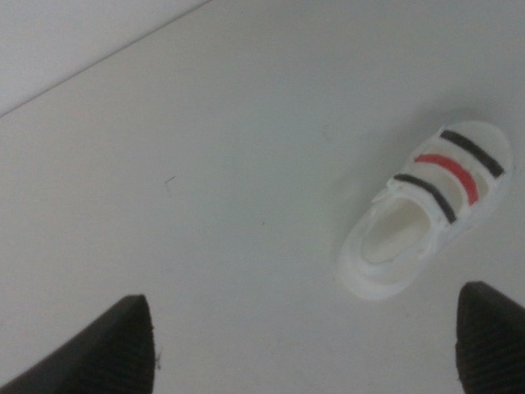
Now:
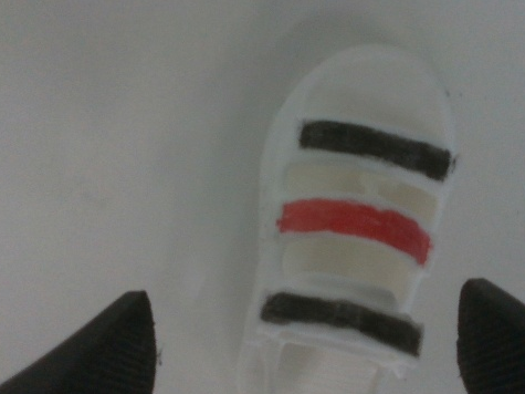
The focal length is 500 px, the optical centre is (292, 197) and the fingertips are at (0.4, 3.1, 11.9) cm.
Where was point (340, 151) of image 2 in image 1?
[457, 144]
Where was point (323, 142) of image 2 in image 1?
[451, 138]
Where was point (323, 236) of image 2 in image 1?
[434, 166]
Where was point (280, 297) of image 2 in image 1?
[403, 175]
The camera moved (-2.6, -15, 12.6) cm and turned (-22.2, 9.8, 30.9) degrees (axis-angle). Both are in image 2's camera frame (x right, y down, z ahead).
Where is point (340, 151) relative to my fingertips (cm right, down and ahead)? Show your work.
In image 1: (457, 144)
Lens distortion: small
Without the rotation = (457, 144) rotated by (22.2, -9.8, -30.9) degrees = (276, -124)
Shift in y = -124 − 151 = -275 px
Pixels from centre = -124 − 197 = -321 px
Depth = (focal length × move down − pixels from centre × move ahead) / shift = (500 × (-15) − (-321) × 12.6) / (-275) = (-7500 − (-4044.6)) / (-275) = -3455.4 / (-275) = 12.6 cm
Right of the camera = (x − centre x) × depth / focal length = (340 − 292) × 12.6 / 500 = 1.2 cm
Down from the camera = (y − centre y) × depth / focal length = (151 − 197) × 12.6 / 500 = -1.2 cm
Offset = (right, down, depth) − fingertips = (1.2, -1.2, 12.6) − (0.4, 3.1, 11.9) = (0.8, -4.3, 0.7) cm
If I closed now, would that point be between the fingertips? no
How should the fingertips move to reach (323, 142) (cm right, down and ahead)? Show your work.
In image 1: (451, 138)
Lens distortion: small
Without the rotation = (451, 138) rotated by (22.2, -9.8, -30.9) degrees = (267, -128)
Shift in y = -128 − 142 = -270 px
Pixels from centre = -128 − 197 = -325 px
Depth = (focal length × move down − pixels from centre × move ahead) / shift = (500 × (-15) − (-325) × 12.6) / (-270) = (-7500 − (-4095)) / (-270) = -3405 / (-270) = 12.6 cm
Right of the camera = (x − centre x) × depth / focal length = (323 − 292) × 12.6 / 500 = 0.8 cm
Down from the camera = (y − centre y) × depth / focal length = (142 − 197) × 12.6 / 500 = -1.4 cm
Offset = (right, down, depth) − fingertips = (0.8, -1.4, 12.6) − (0.4, 3.1, 11.9) = (0.4, -4.5, 0.7) cm
If I closed now, would that point be between the fingertips? no
